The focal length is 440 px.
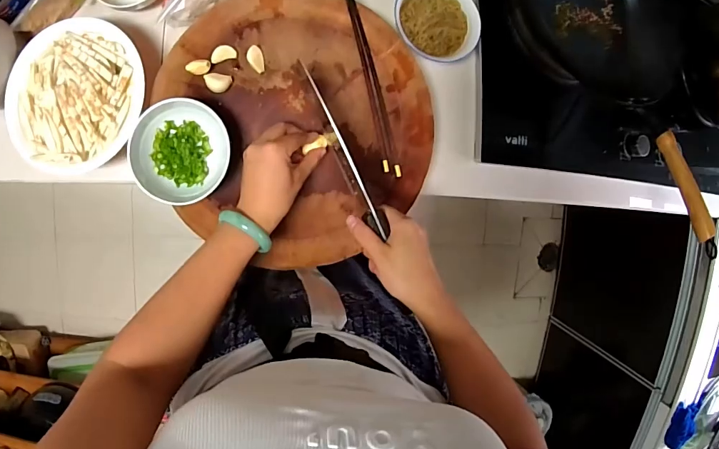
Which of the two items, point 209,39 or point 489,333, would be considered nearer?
point 209,39

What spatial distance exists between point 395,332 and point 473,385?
0.346 feet

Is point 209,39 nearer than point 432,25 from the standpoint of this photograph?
Yes

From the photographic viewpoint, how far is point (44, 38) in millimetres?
444

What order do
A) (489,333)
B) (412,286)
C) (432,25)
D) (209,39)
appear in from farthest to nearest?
(489,333) → (432,25) → (209,39) → (412,286)

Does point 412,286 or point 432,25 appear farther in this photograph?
point 432,25

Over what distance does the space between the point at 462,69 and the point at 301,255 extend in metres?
0.365

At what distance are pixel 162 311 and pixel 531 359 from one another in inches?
66.85

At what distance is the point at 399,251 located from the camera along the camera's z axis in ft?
1.456

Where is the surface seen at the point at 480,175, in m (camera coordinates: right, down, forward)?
(0.195, -0.076, 0.682)

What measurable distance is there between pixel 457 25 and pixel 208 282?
480mm

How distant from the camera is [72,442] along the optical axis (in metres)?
0.215

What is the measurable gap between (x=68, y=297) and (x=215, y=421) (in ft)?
4.603

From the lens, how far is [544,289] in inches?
66.36

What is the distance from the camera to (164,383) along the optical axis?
349mm

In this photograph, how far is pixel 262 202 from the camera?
1.513 feet

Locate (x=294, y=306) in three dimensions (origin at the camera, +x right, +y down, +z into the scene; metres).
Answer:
(-0.068, 0.088, 0.460)

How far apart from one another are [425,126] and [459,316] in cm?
26.2

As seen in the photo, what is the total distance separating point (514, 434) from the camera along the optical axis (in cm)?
38.8

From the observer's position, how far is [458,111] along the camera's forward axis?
0.635 m

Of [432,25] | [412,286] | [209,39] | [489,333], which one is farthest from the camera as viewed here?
[489,333]

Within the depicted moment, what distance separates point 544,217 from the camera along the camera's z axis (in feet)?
5.518

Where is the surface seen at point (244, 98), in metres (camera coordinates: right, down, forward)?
(-0.141, -0.159, 0.524)
